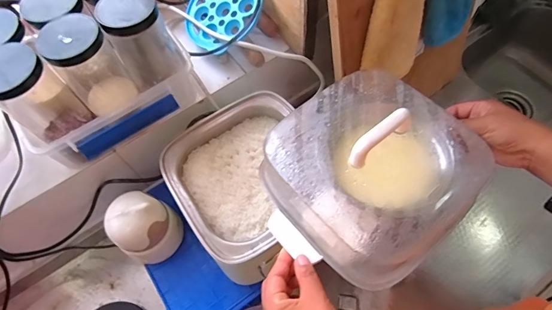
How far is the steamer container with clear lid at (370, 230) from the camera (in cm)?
40.6
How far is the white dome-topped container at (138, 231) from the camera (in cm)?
54.2
